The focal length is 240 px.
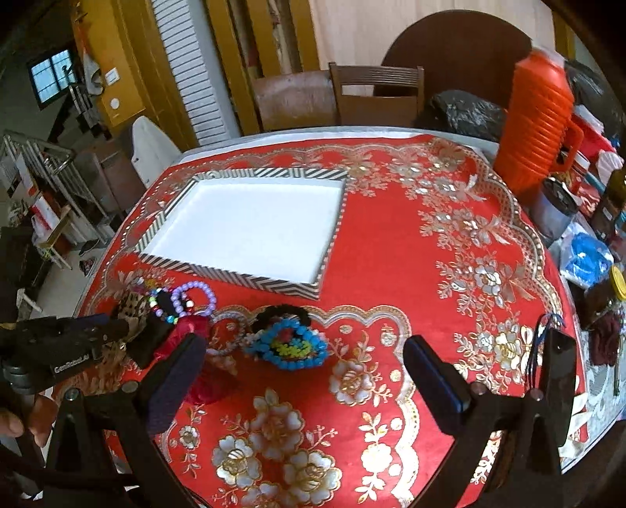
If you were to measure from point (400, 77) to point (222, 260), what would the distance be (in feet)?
3.167

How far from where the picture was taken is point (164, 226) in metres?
0.405

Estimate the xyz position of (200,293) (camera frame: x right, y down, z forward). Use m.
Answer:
(-0.142, 0.037, 0.311)

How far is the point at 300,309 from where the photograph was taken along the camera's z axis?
266 millimetres

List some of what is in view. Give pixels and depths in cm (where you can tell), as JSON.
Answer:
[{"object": "black bag", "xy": [466, 111], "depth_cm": 54.9}, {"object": "wooden chair", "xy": [375, 94]}, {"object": "orange jug", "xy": [539, 116]}, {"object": "blue beaded heart", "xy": [289, 348], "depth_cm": 23.6}, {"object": "cord", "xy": [534, 352]}, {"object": "tray", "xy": [250, 281], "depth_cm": 28.4}]

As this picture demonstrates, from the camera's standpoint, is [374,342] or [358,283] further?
[358,283]

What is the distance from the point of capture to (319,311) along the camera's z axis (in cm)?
27.4

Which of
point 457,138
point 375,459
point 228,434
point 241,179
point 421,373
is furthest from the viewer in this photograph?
point 457,138

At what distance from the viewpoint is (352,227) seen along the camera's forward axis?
0.346 meters

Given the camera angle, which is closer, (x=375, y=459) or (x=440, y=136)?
(x=375, y=459)

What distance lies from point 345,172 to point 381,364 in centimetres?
30.0

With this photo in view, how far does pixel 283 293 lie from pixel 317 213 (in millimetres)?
150

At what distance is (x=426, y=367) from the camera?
3.31 inches

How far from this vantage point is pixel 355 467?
0.164 m

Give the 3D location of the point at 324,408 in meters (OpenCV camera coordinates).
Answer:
(0.022, 0.140, 0.207)

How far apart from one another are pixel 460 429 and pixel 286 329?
209mm

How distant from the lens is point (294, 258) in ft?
1.057

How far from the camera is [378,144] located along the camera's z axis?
499 millimetres
